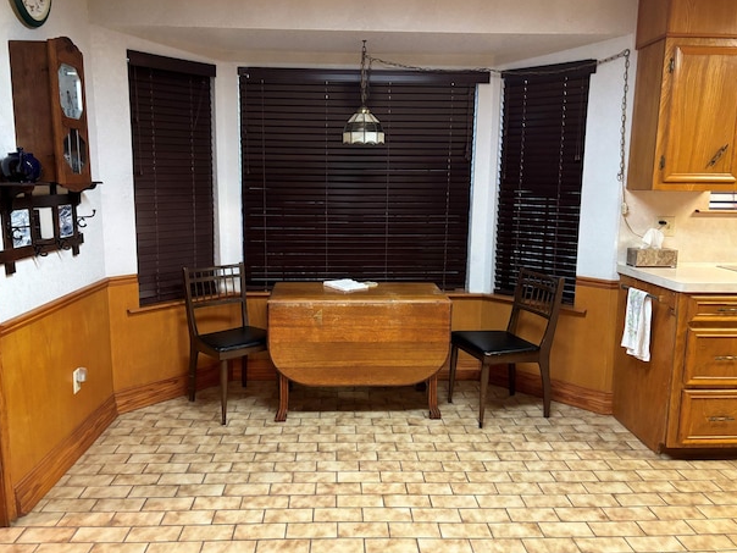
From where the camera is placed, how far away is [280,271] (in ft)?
12.8

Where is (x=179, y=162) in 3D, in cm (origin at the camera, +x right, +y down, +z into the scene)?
(-119, -72, 355)

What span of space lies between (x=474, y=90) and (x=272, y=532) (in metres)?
2.96

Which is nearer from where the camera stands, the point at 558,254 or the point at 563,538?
the point at 563,538

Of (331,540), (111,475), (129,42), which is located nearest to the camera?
(331,540)

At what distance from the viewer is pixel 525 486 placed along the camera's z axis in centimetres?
263

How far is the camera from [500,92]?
12.4 feet

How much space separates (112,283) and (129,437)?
872 mm

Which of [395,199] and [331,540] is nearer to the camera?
[331,540]

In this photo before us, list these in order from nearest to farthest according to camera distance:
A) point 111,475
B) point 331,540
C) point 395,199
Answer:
point 331,540, point 111,475, point 395,199

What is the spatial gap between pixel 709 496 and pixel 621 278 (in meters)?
1.19

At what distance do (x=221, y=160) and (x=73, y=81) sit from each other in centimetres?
126

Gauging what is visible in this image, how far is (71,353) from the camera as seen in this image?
277 centimetres

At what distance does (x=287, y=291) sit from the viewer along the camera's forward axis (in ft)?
11.2

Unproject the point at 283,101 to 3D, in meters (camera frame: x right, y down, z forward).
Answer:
(-0.56, -1.16, 3.73)

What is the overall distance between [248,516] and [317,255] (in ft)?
6.34

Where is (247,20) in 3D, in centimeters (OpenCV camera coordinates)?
(-66, -140, 307)

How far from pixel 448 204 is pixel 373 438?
1.70 m

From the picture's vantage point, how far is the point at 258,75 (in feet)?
12.1

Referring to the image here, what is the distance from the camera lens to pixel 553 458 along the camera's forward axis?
2902 millimetres

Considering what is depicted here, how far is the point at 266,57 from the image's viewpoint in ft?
12.0

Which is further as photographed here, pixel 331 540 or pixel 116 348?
pixel 116 348

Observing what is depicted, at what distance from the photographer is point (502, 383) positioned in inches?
154
